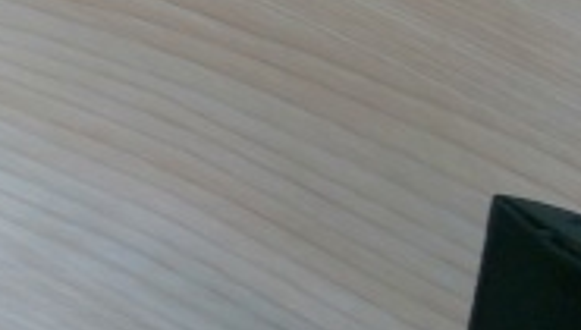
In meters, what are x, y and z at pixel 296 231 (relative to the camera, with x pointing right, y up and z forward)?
(0.001, -0.014, 0.152)

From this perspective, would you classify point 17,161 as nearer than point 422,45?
Yes

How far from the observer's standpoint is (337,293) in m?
0.147

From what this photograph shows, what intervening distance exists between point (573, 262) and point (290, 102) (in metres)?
0.093

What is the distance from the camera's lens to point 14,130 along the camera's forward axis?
0.149 m

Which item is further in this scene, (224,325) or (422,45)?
(422,45)

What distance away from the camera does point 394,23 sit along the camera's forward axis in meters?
0.186

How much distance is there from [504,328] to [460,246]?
0.062m

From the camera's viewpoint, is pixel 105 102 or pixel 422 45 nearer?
pixel 105 102

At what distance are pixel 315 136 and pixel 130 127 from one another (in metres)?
0.043

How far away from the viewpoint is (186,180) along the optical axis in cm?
15.2

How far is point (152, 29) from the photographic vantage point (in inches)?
6.71

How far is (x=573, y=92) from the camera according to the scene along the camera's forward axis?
185mm

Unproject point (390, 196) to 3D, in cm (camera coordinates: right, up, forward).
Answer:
(2.1, -0.7, 16.1)

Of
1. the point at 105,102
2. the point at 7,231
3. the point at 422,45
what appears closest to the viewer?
the point at 7,231

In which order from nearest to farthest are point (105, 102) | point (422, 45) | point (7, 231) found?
point (7, 231) < point (105, 102) < point (422, 45)

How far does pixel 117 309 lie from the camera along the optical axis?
5.29 inches

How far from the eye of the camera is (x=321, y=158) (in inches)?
6.37

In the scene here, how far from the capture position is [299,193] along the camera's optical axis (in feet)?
0.513

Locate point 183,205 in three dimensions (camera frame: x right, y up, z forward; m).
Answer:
(-0.024, -0.009, 0.149)

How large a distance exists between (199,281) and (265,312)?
0.58 inches

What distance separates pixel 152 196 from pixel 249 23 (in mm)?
55

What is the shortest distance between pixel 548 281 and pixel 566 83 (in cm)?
11.0
